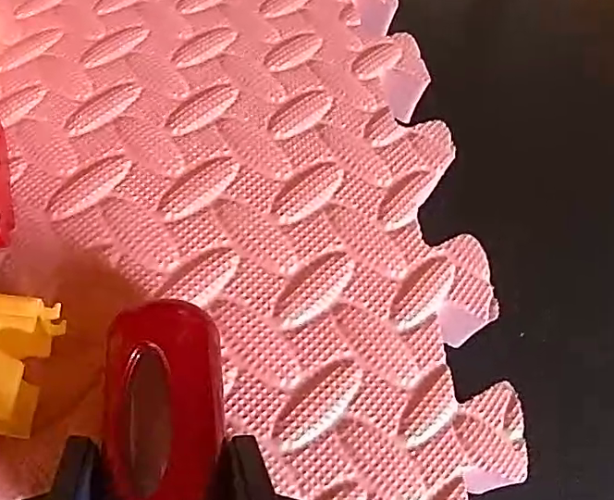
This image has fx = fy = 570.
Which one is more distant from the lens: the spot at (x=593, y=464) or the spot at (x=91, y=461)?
spot at (x=593, y=464)
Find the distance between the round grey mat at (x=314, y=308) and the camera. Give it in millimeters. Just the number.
Not in this picture
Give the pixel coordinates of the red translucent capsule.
(x=163, y=462)
